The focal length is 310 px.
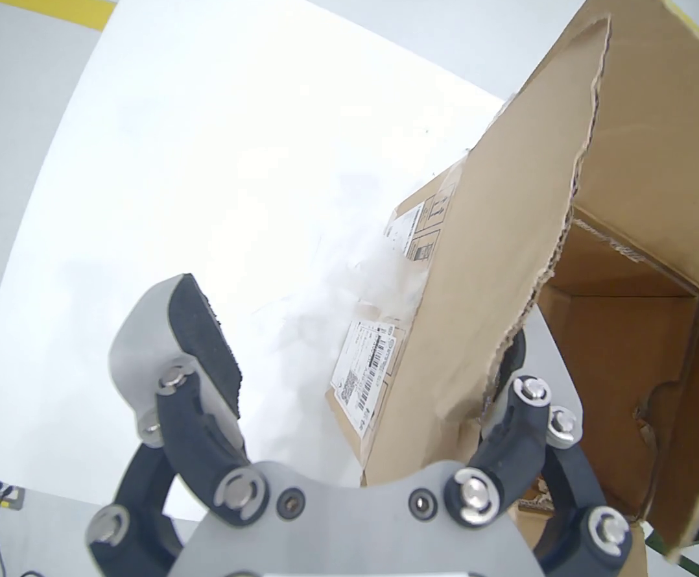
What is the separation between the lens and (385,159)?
14.53 inches

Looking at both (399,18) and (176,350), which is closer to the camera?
(176,350)

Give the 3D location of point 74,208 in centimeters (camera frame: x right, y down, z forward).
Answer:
(-26.8, -7.7, 29.5)

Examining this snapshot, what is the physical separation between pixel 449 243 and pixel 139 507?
0.561 ft

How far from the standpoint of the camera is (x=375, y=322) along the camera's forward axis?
0.883 ft

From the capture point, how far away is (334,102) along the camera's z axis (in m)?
0.355

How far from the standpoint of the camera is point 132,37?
1.004ft

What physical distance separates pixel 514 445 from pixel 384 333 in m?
0.169

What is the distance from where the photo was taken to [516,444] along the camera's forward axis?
0.069 metres

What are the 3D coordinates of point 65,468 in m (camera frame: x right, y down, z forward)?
(-0.278, 0.176, 0.290)

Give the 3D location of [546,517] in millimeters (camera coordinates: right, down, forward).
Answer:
(156, 182, 230)

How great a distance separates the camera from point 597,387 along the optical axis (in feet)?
1.156

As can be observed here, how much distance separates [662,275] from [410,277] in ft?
0.854

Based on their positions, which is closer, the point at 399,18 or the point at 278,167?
the point at 278,167

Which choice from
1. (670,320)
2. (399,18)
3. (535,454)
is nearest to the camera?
(535,454)

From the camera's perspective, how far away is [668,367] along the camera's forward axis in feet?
0.946

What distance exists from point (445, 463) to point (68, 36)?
1300mm

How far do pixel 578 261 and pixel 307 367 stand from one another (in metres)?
0.315

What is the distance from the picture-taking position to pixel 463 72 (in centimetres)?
110.2

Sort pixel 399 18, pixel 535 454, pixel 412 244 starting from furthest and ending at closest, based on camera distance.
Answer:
pixel 399 18, pixel 412 244, pixel 535 454

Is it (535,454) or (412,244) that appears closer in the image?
(535,454)

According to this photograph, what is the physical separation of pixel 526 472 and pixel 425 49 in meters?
1.358

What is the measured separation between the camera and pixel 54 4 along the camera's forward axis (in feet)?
2.522
